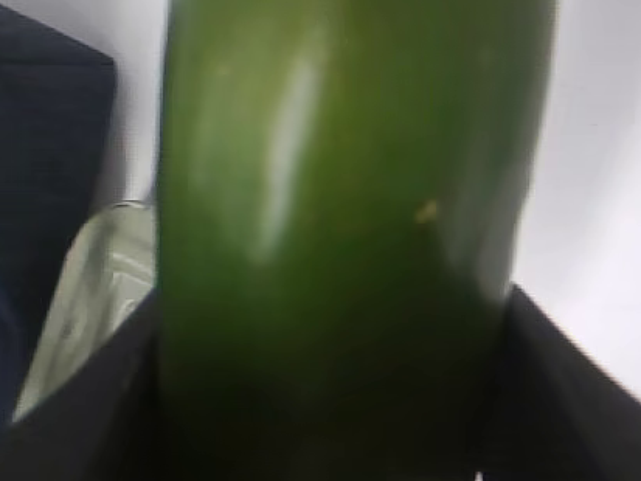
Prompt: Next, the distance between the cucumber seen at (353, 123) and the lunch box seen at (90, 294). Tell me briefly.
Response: Around 11.5 inches.

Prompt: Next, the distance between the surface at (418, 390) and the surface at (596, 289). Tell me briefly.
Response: Around 10.2 inches.

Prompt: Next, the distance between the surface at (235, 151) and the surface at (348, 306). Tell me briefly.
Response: Around 0.8 inches.

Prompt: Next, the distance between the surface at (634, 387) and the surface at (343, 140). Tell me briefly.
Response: Around 11.5 inches.

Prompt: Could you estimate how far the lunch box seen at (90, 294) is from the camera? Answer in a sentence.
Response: Its depth is about 13.5 inches.

